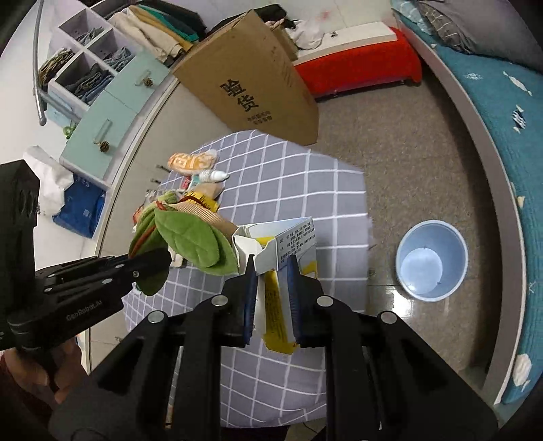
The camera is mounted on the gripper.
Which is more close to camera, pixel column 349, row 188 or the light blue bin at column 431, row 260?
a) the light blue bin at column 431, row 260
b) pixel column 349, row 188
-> b
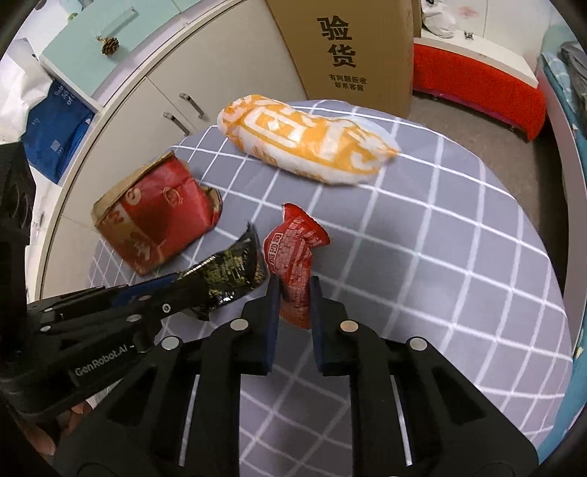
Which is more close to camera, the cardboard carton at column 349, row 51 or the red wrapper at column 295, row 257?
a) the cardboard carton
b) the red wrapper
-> b
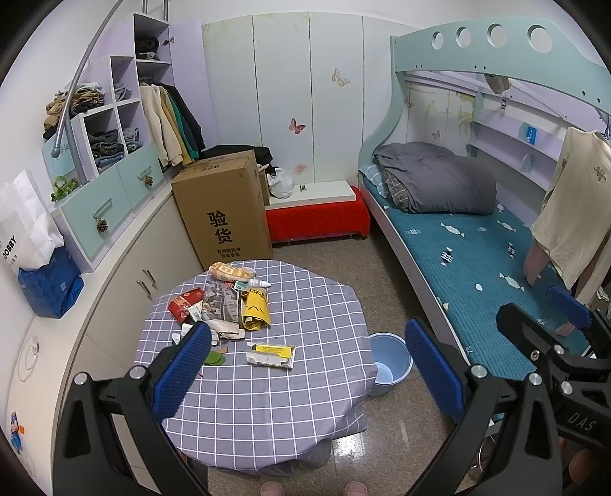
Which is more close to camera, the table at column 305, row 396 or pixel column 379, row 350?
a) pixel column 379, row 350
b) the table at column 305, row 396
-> b
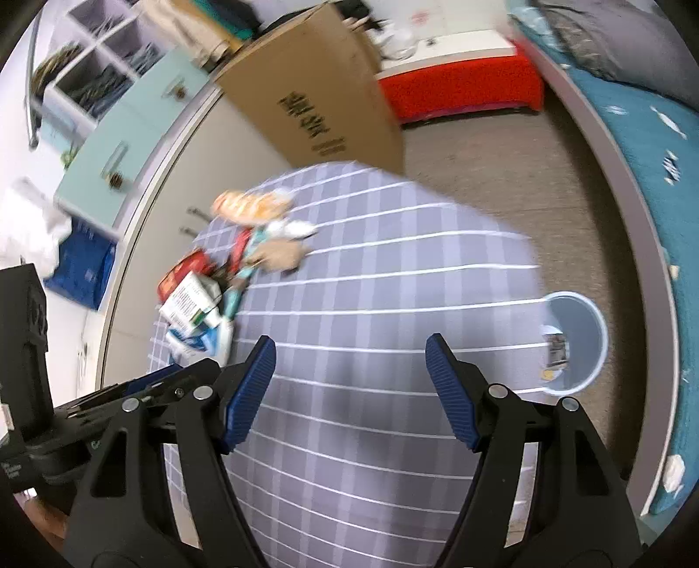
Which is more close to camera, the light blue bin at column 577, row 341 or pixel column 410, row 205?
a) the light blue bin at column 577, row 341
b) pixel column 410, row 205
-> b
